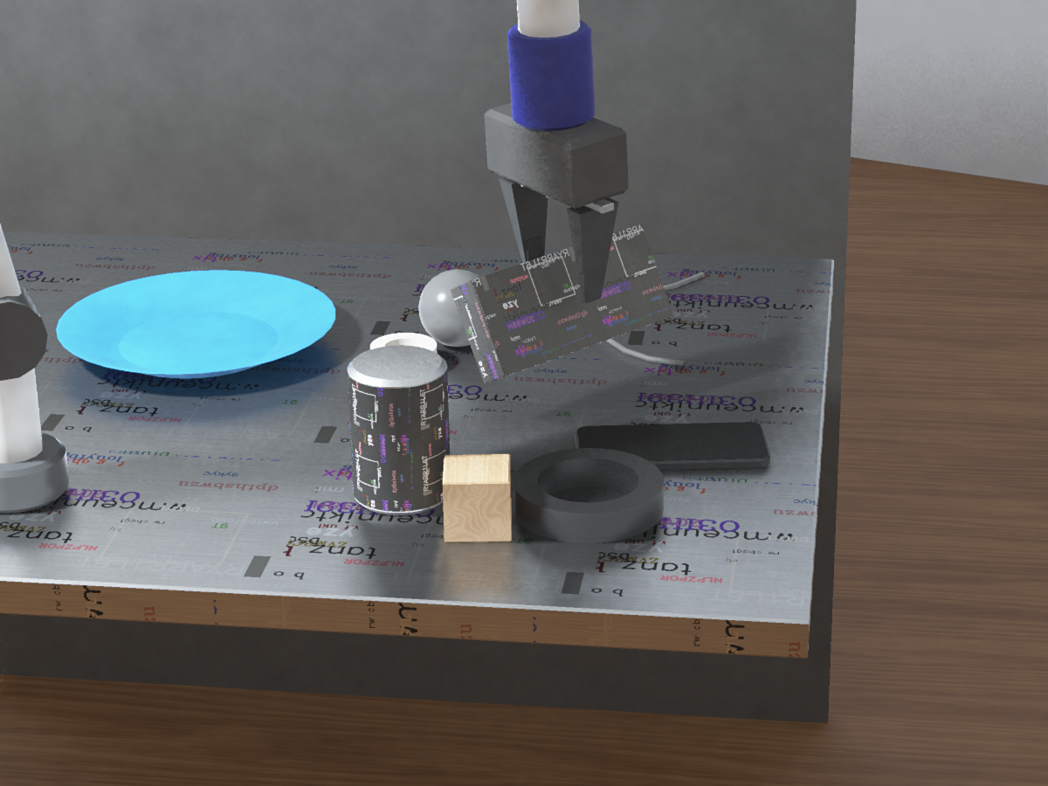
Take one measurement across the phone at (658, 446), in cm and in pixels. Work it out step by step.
Actual size ≈ 13.2 cm
Endpoints: (598, 448), (767, 444)
Apparent size = sqrt((767 - 598)^2 + (448 - 444)^2) = 169 px
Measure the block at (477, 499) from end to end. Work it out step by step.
Actual size ≈ 6.3 cm
Endpoints: (476, 455), (478, 541)
Apparent size = sqrt((478 - 476)^2 + (541 - 455)^2) = 86 px
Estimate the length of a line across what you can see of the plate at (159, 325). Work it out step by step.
Actual size ≈ 24.0 cm
Endpoints: (56, 330), (334, 318)
Apparent size = sqrt((334 - 56)^2 + (330 - 318)^2) = 278 px
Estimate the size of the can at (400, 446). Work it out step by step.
Actual size ≈ 12.7 cm
Endpoints: (395, 345), (404, 514)
Apparent size = sqrt((404 - 395)^2 + (514 - 345)^2) = 169 px
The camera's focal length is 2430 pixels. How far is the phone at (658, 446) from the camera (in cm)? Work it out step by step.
Distance from the camera = focal length * actual size / apparent size = 2430 * 13.2 / 169 = 189.8 cm
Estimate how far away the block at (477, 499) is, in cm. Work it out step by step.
Distance from the camera = focal length * actual size / apparent size = 2430 * 6.3 / 86 = 178.0 cm
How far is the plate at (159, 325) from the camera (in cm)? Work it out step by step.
Distance from the camera = focal length * actual size / apparent size = 2430 * 24.0 / 278 = 209.8 cm
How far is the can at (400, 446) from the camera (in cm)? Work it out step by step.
Distance from the camera = focal length * actual size / apparent size = 2430 * 12.7 / 169 = 182.6 cm
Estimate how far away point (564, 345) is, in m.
1.944
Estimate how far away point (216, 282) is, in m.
2.207
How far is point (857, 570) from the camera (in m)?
3.069
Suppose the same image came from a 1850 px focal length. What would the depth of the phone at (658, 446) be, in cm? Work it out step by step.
Distance from the camera = focal length * actual size / apparent size = 1850 * 13.2 / 169 = 144.5 cm
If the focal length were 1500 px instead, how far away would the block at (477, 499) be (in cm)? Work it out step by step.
Distance from the camera = focal length * actual size / apparent size = 1500 * 6.3 / 86 = 109.9 cm
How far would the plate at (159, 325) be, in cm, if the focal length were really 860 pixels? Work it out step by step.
Distance from the camera = focal length * actual size / apparent size = 860 * 24.0 / 278 = 74.2 cm
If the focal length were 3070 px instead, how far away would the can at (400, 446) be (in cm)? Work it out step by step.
Distance from the camera = focal length * actual size / apparent size = 3070 * 12.7 / 169 = 230.7 cm
